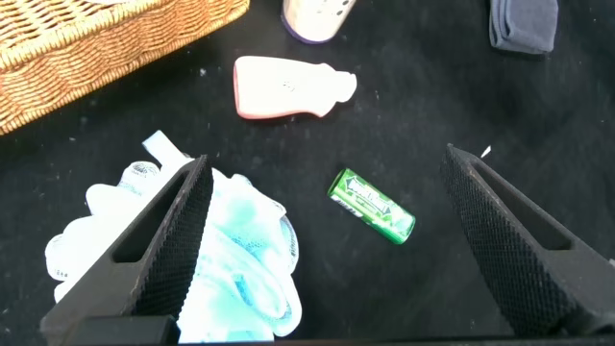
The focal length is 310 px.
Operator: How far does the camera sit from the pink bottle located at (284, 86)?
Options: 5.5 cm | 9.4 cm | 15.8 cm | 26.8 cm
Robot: 26.8 cm
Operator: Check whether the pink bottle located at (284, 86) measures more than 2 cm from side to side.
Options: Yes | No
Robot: Yes
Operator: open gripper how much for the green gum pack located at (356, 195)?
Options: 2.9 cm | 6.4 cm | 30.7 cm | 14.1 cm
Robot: 2.9 cm
